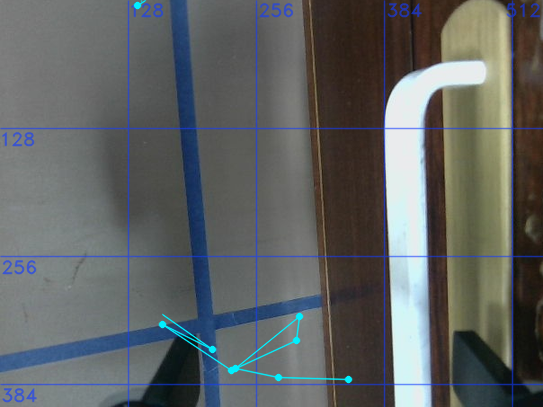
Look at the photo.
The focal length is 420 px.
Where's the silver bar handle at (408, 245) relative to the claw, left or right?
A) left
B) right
B
